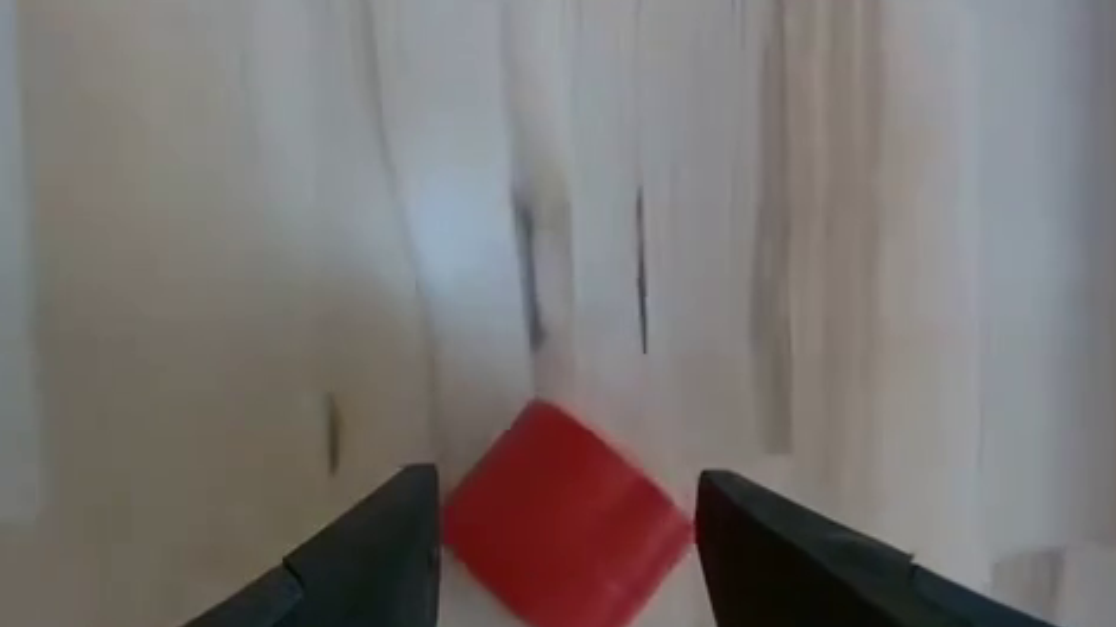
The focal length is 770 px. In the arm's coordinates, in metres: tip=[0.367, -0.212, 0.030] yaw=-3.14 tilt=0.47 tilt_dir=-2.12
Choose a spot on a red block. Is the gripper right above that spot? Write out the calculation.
Red block: at (561, 528)
Spot straight below the gripper: (549, 487)
Error right in the picture ≈ 0.002 m
Error up in the picture ≈ -0.007 m
Picture right, in the arm's axes = (cos(yaw), sin(yaw)) = (cos(-3.14), sin(-3.14)) = (-1.000, -0.002)
Picture up, in the arm's axes = (-sin(yaw), cos(yaw)) = (0.002, -1.000)
Move = error right * picture right + error up * picture up = 0.002 * (-1.000, -0.002) + (-0.007) * (0.002, -1.000) = (-0.002, 0.007) m
Goal = tip + move = (0.367, -0.212) + (-0.002, 0.007) = (0.365, -0.205) m
Distance to move = sqrt((-0.002)^2 + 0.007^2) = 0.007 m
Lined up (within 0.02 m)? 0.007 < 0.02, so yes
